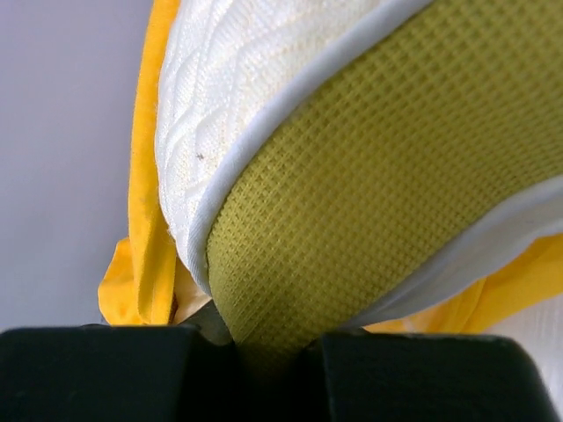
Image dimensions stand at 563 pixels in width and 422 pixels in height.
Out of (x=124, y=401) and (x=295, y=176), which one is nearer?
(x=124, y=401)

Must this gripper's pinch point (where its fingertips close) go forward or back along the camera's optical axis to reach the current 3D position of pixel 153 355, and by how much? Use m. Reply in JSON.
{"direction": "back", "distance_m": 0.117}

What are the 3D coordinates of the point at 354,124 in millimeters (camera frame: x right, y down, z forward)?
(14, -17, 66)

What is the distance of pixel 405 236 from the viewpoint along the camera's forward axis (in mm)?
71

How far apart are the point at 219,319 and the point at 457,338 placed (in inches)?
2.27

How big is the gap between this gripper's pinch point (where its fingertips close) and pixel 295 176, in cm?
8.6

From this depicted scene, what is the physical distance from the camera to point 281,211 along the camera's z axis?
0.07 m

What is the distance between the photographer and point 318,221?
0.07 m

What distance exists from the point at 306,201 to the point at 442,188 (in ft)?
0.09

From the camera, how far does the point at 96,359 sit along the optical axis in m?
0.03

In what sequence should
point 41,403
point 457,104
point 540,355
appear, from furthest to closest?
point 540,355 > point 457,104 > point 41,403

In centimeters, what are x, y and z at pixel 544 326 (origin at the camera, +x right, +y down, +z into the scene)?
(16.0, 7.0, 20.9)

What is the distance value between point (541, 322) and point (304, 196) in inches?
8.74

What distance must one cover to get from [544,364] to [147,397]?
0.846 feet

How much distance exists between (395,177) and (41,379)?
63 millimetres

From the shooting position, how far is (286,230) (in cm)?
6.9

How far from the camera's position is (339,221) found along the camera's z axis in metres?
0.07

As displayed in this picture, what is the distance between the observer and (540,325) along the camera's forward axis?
21.0 cm

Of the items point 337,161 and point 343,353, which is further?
point 337,161

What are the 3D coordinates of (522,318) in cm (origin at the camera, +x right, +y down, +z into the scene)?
(15.3, 6.8, 21.9)

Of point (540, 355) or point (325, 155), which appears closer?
point (325, 155)

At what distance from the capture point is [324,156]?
2.64 inches

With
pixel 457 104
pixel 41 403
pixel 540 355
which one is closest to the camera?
pixel 41 403

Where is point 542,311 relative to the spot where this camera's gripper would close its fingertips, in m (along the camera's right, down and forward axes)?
(0.165, 0.041, 0.062)

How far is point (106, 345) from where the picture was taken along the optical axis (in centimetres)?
3.2

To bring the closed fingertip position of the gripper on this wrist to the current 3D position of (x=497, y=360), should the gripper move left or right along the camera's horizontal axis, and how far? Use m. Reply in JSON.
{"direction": "right", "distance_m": 0.024}
